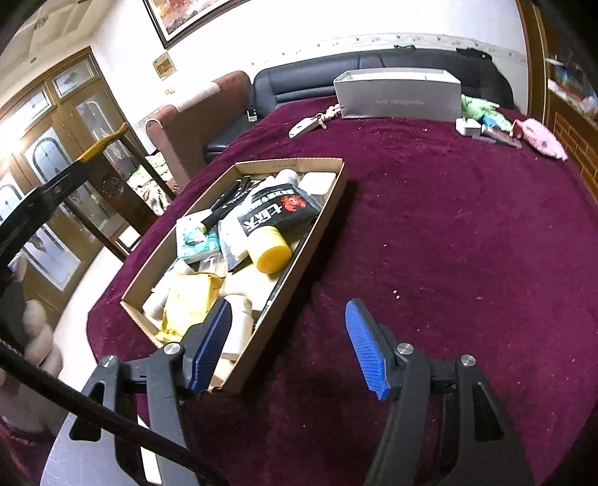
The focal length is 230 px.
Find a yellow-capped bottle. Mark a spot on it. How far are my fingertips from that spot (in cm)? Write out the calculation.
Where the fingertips would meet: at (289, 311), depth ≈ 12.9 cm
Yellow-capped bottle: at (267, 249), depth ≈ 22.7 cm
Ahead = object depth - fingertip depth = 22.7 - 12.9 = 9.8 cm
Right of the fingertips ≈ -2.1 cm
Down from the fingertips ≈ -3.5 cm
Straight-line distance = sqrt(ahead^2 + right^2 + down^2) = sqrt(9.8^2 + (-2.1)^2 + (-3.5)^2) = 10.6 cm
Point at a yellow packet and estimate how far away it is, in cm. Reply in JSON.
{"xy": [191, 303], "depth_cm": 20.5}
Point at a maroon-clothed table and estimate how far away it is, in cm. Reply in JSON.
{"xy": [467, 232], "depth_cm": 20.6}
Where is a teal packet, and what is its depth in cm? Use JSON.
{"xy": [194, 239], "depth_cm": 28.2}
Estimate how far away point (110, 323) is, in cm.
26.8
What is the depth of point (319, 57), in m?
1.22
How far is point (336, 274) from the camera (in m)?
0.23
